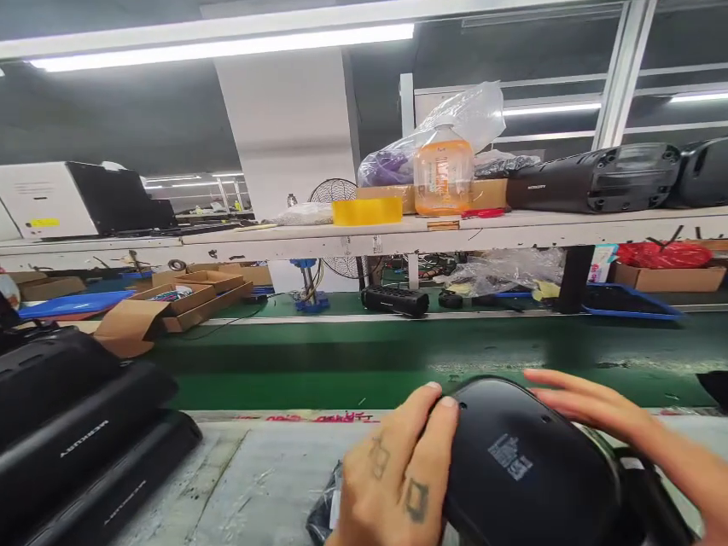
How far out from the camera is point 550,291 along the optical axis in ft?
3.07

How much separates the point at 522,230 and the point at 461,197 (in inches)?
5.04

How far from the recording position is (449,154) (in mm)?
410

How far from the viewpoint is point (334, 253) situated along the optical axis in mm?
395

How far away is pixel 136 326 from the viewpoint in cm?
89.3

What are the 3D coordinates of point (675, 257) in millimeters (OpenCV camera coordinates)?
(1232, -78, 1012)

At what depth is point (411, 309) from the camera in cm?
86.7

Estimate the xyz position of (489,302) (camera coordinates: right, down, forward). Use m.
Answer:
(0.470, 0.145, 0.989)

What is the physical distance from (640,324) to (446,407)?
1.05 metres

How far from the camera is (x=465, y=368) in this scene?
2.067 feet

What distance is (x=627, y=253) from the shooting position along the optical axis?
3.489ft

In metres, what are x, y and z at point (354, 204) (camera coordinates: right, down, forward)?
(-0.013, -0.134, 0.396)

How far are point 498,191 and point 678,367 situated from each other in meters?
0.68

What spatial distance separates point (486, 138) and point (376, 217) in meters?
0.41

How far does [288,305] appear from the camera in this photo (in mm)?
1145

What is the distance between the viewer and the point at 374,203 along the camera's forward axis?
0.39 metres
